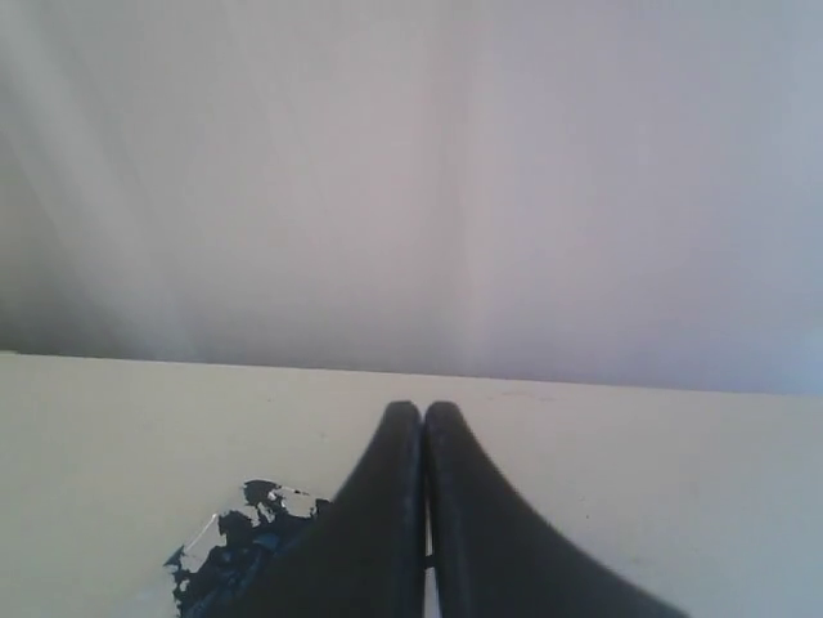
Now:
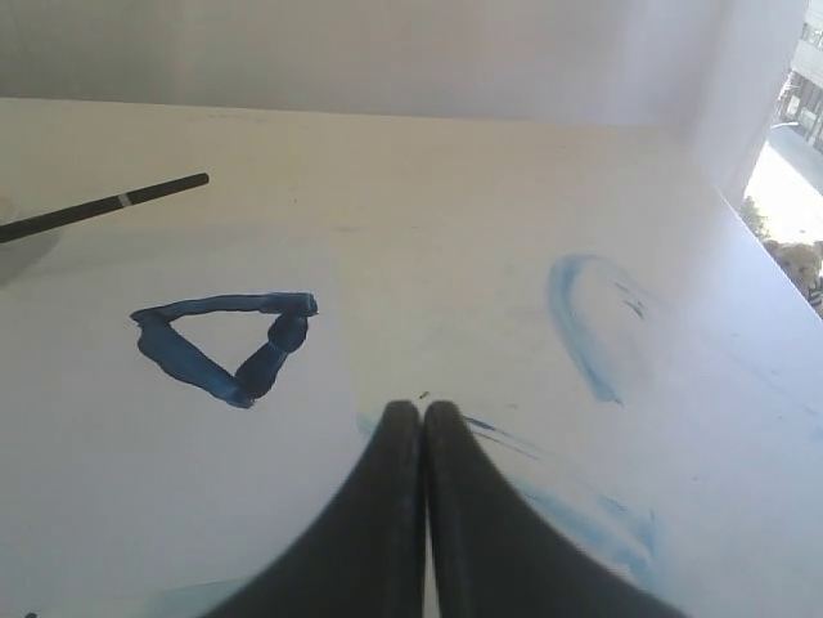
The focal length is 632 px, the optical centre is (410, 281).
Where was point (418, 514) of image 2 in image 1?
on the gripper
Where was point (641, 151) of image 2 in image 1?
out of view
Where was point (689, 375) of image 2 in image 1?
out of view
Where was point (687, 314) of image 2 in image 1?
out of view
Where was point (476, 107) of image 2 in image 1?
[748, 366]
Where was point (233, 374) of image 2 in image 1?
out of view
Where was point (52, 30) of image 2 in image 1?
[382, 316]
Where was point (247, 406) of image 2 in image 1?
out of view
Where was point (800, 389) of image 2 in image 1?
out of view
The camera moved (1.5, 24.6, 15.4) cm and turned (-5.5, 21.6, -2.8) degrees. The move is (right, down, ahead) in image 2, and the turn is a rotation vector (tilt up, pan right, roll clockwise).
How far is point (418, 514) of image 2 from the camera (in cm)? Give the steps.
Match in image 1: it moves with the camera, so can't triangulate
Depth ≈ 9.1 cm
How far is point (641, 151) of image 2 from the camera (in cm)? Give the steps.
Match in image 1: out of view, so can't triangulate
Depth ≈ 66.2 cm
